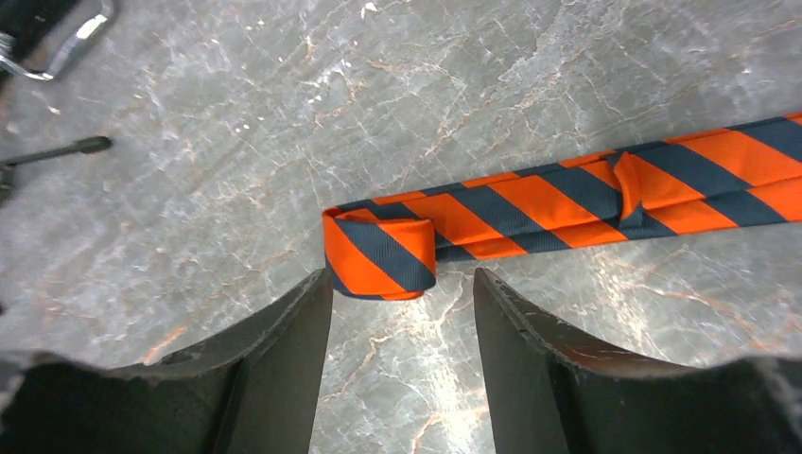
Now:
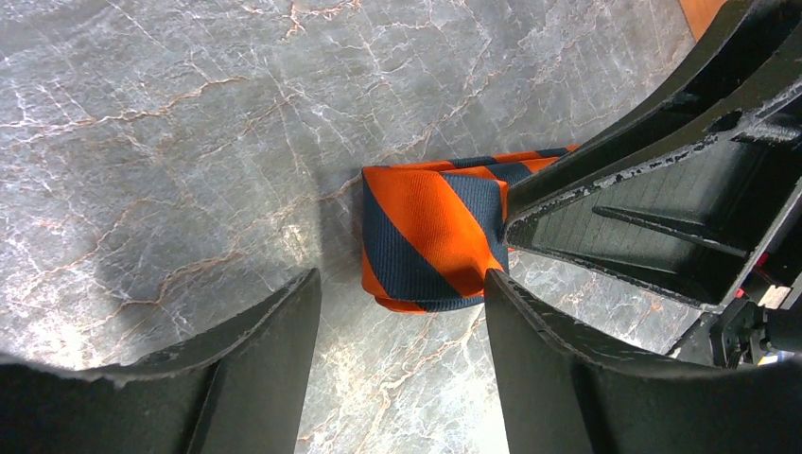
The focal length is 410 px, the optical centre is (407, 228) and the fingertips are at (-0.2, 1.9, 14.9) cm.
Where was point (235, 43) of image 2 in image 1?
[288, 144]
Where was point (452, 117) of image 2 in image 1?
[427, 156]
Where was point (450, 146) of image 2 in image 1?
[425, 178]
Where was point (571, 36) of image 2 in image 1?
[578, 46]
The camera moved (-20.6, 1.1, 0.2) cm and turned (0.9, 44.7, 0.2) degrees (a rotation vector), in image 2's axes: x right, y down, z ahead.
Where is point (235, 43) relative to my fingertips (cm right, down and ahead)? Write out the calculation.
Match in image 1: (288, 144)
Lens distortion: small
Corrected for the turn = (288, 144) rotated by (-0.9, -44.7, -0.2) degrees = (-327, 75)
Disparity in x = -327 - 235 = -562 px
Pixels from centre = -327 - 407 = -734 px
Depth = (focal length · move right - pixels from centre · move ahead) / disparity = (410 · (-20.6) - (-734) · 0.2) / (-562) = (-8446 - (-146.8)) / (-562) = -8299.2 / (-562) = 14.8 cm
Right of the camera ≈ -6.3 cm
Down from the camera ≈ -6.8 cm
From the fingertips = (right, down, depth) - fingertips = (-6.3, -6.8, 14.8) - (-0.2, 1.9, 14.9) = (-6.1, -8.7, -0.1) cm
Between the fingers? no
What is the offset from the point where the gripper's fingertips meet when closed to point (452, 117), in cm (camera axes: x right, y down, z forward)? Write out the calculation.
Match in image 1: (427, 156)
Lens distortion: small
Corrected for the turn = (427, 156) rotated by (-0.9, -44.7, -0.2) degrees = (39, 140)
Disparity in x = 39 - 452 = -413 px
Pixels from centre = 39 - 407 = -368 px
Depth = (focal length · move right - pixels from centre · move ahead) / disparity = (410 · (-20.6) - (-368) · 0.2) / (-413) = (-8446 - (-73.6)) / (-413) = -8372.4 / (-413) = 20.3 cm
Right of the camera = (x - centre x) · depth / focal length = (452 - 407) · 20.3 / 410 = 2.2 cm
Down from the camera = (y - centre y) · depth / focal length = (117 - 228) · 20.3 / 410 = -5.5 cm
From the fingertips = (right, down, depth) - fingertips = (2.2, -5.5, 20.3) - (-0.2, 1.9, 14.9) = (2.4, -7.4, 5.4) cm
Between the fingers? no
